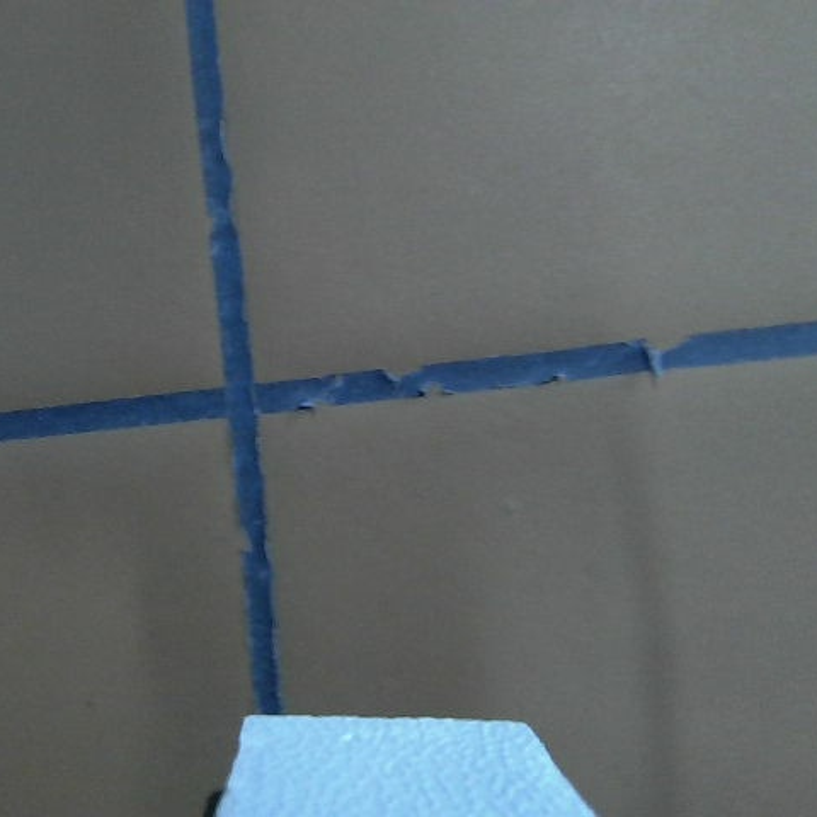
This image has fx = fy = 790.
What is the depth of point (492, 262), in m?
0.24
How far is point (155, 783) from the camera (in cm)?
24.1
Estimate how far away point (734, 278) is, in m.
0.23
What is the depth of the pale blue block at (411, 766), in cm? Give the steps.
Physical span ≈ 4.8 cm
Endpoints: (234, 766), (555, 766)
Span in pixels = 555 - 234 = 321 px
Distance = focal length × physical span / span in pixels = 790 × 4.8 / 321 = 11.8 cm
